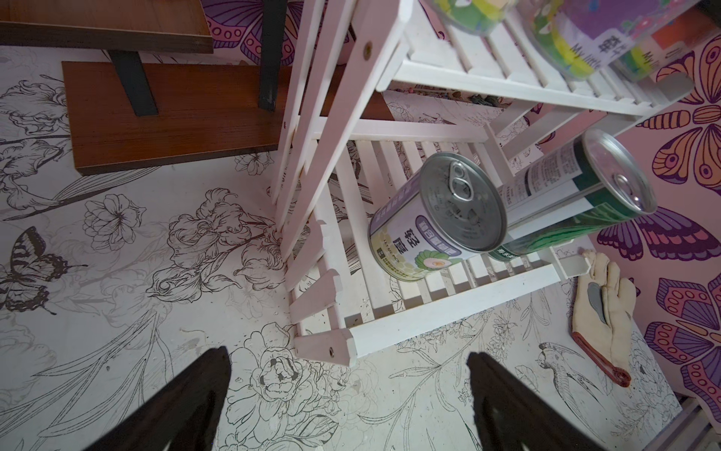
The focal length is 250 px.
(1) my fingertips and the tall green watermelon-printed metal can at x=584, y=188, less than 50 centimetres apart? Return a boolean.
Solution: true
